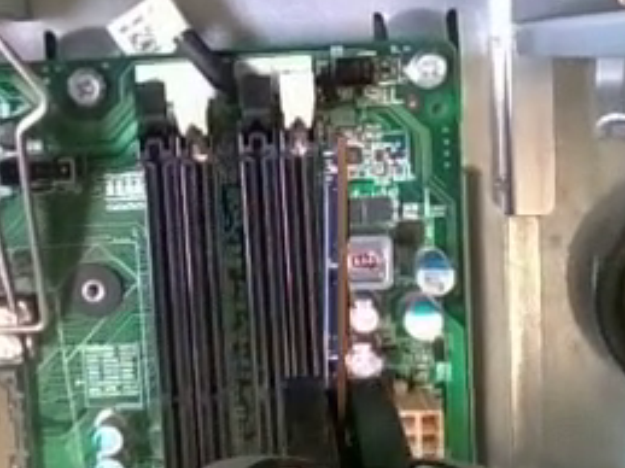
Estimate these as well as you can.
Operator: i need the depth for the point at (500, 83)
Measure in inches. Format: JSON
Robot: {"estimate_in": 8.3}
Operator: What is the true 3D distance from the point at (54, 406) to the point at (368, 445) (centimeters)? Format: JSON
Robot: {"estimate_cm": 9.5}
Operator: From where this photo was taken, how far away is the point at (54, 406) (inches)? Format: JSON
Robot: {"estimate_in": 8.3}
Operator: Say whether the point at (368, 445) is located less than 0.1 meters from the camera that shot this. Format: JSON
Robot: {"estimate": false}
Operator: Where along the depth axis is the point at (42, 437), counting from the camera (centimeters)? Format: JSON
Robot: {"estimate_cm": 21.1}
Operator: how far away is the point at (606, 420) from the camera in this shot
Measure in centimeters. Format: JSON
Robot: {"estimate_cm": 23.4}
